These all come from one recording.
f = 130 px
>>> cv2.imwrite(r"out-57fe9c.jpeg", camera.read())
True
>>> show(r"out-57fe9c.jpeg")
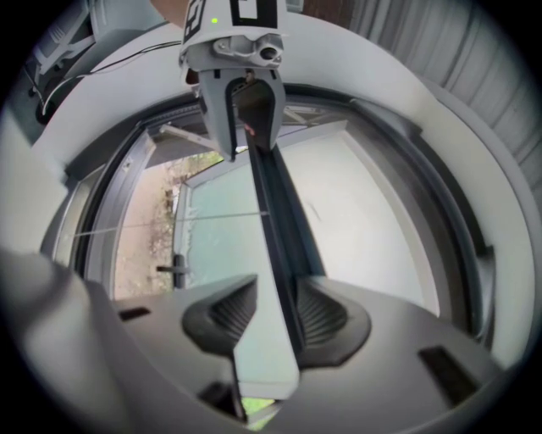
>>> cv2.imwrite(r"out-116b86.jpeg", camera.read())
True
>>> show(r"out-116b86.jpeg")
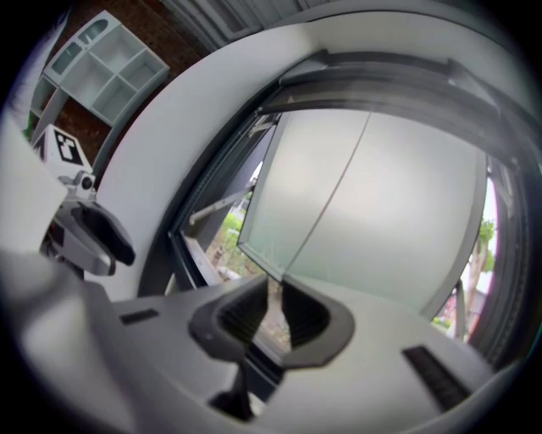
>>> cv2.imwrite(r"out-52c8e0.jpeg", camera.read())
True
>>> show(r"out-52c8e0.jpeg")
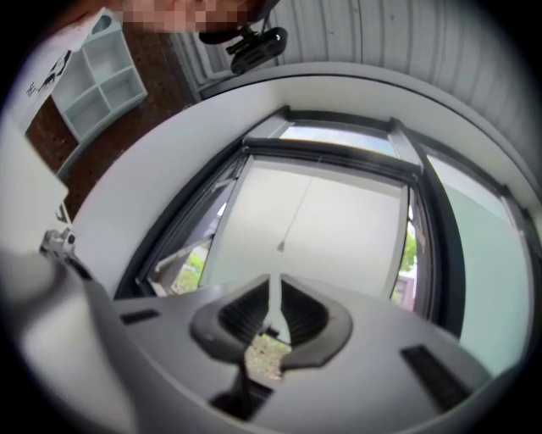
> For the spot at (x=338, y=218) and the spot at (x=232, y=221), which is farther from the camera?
spot at (x=232, y=221)
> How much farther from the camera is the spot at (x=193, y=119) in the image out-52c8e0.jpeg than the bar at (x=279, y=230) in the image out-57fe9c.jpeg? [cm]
27.5
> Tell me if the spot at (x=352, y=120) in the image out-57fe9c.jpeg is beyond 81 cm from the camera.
No
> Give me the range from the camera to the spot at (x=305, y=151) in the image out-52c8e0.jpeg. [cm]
51.3
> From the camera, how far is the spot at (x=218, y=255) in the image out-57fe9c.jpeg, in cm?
37.7
